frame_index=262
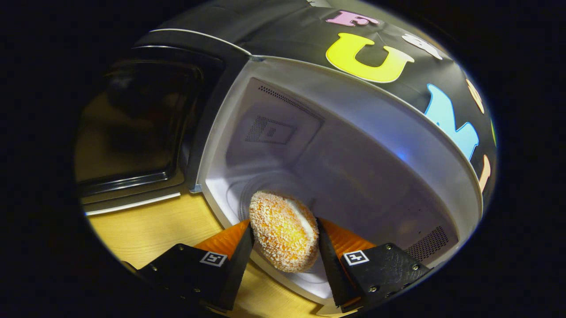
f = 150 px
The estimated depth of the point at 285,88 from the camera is 4 inches.
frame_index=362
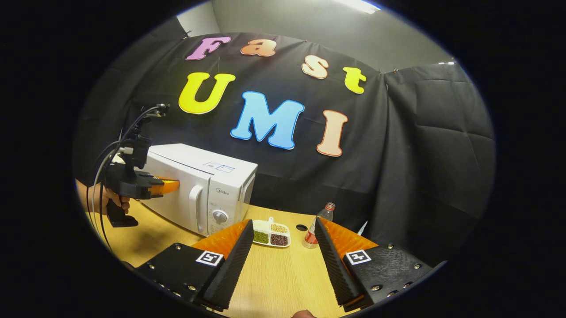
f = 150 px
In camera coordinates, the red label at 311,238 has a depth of 16 inches.
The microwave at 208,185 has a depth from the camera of 12 inches.
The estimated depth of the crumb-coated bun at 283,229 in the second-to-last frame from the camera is 4 inches.
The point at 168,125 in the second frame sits 24 inches from the camera.
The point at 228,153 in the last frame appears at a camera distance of 28 inches.
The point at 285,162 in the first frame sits 13 inches from the camera.
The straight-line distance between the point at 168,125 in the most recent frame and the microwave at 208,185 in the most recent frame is 27 inches.
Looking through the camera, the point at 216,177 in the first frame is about 8 inches away.
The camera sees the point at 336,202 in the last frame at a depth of 31 inches.
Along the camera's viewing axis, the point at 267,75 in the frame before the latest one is 4 inches out.
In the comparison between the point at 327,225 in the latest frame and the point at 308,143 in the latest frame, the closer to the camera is the point at 327,225 in the latest frame.
